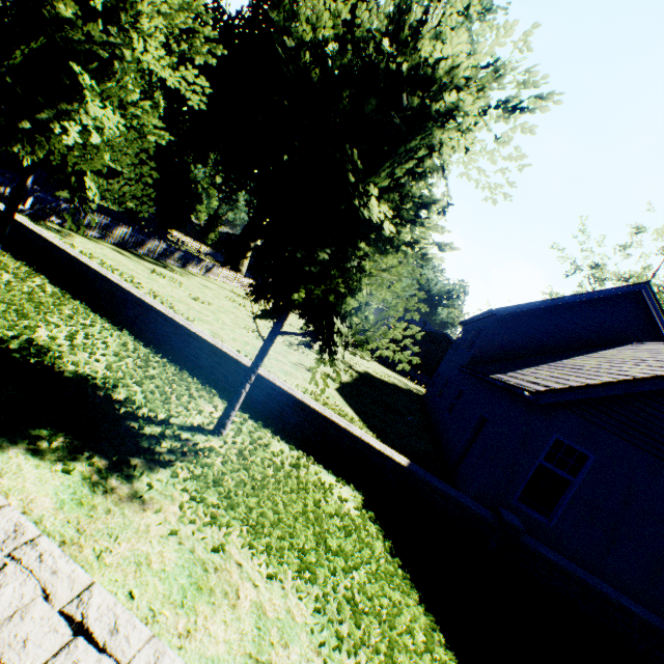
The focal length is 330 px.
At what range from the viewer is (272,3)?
22984 mm

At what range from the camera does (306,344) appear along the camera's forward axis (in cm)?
516

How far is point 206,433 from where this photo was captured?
220 inches

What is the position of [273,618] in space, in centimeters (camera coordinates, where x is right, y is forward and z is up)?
(-57, 323, -279)

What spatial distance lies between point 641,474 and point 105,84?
1377 cm

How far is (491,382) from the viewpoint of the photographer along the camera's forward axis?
35.2ft

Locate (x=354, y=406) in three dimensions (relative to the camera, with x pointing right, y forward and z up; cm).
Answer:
(85, 1271, -284)

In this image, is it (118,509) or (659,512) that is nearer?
(118,509)

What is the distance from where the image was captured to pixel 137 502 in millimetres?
3666

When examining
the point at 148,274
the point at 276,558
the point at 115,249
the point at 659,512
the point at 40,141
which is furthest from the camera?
the point at 115,249

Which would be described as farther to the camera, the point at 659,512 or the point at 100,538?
the point at 659,512

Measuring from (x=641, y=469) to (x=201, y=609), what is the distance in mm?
9723

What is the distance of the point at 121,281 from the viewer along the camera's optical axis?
343 inches

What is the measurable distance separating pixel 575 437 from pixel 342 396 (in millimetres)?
7481

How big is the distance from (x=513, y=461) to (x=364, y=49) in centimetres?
896

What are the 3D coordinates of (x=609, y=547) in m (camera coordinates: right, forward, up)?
(6.56, 7.85, -5.09)

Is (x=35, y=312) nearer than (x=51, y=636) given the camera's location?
No

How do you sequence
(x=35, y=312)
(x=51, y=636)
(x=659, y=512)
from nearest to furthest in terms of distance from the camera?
(x=51, y=636) < (x=35, y=312) < (x=659, y=512)

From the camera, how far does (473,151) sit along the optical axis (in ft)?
12.3

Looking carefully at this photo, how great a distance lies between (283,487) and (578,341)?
1786 centimetres

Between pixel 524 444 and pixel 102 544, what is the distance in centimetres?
875

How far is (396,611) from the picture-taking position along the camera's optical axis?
4.05 meters

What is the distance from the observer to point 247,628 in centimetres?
302
